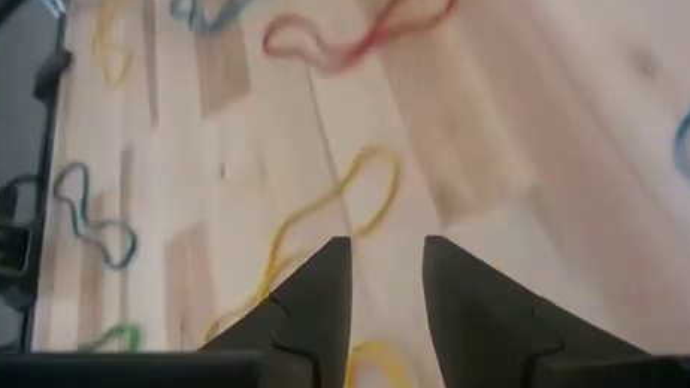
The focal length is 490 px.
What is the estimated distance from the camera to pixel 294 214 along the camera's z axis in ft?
0.881

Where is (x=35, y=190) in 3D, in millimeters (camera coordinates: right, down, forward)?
(-283, -4, 439)

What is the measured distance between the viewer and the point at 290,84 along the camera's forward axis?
304 millimetres

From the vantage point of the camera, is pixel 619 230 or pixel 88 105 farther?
pixel 88 105

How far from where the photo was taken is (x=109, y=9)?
48.5 centimetres

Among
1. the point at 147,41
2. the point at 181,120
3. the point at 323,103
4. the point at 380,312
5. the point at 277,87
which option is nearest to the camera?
the point at 380,312

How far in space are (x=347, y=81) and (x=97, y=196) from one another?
230 mm

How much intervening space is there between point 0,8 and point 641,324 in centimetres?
81.7

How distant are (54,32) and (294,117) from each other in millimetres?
419

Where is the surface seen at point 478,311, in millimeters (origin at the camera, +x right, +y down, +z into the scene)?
(20, 18, 75)

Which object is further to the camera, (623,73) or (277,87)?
(277,87)

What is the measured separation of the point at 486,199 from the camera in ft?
0.700

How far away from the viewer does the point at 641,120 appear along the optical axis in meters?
0.190

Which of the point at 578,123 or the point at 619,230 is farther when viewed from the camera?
the point at 578,123

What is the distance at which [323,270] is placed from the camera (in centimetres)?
8.7

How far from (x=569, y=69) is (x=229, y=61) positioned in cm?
23.1

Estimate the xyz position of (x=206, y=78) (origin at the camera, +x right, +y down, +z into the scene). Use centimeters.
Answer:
(-10.2, -8.6, 35.5)

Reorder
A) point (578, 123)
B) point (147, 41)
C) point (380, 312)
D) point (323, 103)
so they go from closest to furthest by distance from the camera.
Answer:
point (578, 123) → point (380, 312) → point (323, 103) → point (147, 41)

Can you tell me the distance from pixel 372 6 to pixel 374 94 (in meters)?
0.063

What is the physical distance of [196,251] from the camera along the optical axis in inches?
11.82

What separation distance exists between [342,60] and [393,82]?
0.139 feet

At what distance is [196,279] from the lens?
29.2 centimetres

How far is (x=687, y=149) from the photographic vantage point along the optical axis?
179 mm
